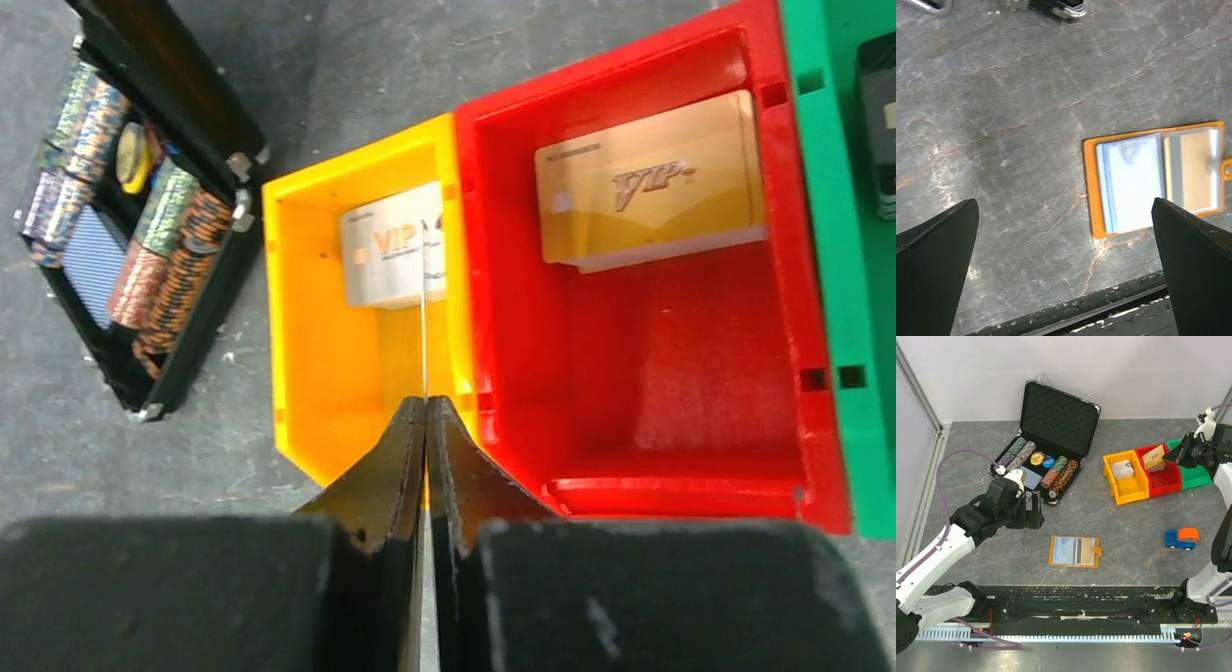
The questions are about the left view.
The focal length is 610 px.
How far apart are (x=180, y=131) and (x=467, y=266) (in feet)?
0.979

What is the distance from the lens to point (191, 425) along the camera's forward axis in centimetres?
47.7

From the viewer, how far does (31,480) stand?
63.2 centimetres

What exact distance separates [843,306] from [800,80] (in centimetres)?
7.1

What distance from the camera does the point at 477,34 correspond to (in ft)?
1.120

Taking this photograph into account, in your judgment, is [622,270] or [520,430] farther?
[622,270]

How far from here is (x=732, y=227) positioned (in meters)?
0.235

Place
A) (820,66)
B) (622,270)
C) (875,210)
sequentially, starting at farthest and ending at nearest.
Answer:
(622,270) → (875,210) → (820,66)

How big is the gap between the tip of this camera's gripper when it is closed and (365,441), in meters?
0.211

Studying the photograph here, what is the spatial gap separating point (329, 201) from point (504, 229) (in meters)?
0.114

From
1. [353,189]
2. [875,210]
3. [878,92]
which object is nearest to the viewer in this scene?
[878,92]

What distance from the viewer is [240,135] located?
0.361m

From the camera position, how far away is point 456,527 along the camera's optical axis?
0.234 ft

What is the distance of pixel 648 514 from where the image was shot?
0.240m

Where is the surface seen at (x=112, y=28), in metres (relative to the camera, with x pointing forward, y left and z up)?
(0.282, 0.160, 0.147)

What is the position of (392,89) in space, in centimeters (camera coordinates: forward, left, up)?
(37.5, 3.6, 15.3)

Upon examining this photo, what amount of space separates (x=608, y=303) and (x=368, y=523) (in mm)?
238

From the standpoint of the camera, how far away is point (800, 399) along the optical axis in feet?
0.599

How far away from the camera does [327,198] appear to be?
12.55 inches

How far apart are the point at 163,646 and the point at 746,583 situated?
1.17 inches

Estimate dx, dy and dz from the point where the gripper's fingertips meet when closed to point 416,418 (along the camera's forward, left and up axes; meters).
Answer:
(-0.025, 0.001, 0.001)

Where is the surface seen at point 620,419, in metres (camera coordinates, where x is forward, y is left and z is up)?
(0.288, -0.081, -0.039)

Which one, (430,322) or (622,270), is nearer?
(622,270)

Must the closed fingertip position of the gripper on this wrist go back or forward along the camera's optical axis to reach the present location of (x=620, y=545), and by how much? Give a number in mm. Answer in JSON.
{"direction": "back", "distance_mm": 117}

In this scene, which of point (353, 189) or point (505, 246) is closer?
point (505, 246)

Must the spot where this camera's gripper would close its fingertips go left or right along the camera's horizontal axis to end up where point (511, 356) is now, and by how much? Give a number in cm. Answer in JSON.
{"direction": "right", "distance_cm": 3.1}

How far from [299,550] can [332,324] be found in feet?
1.018
